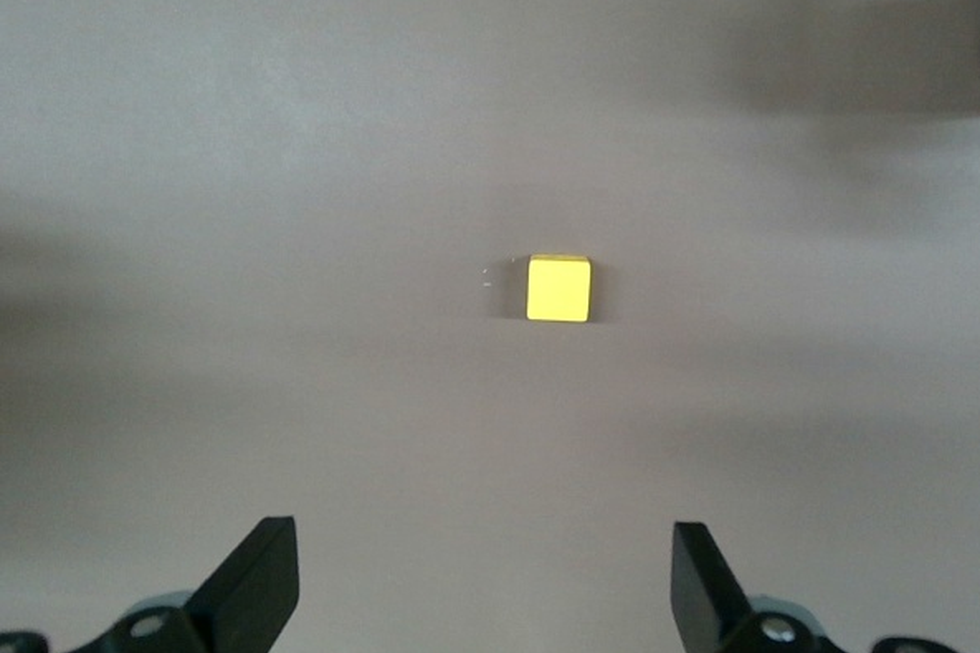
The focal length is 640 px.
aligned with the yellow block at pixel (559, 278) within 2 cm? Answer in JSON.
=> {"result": false}
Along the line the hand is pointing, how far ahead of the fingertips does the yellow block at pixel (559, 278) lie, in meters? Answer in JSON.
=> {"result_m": 0.362}
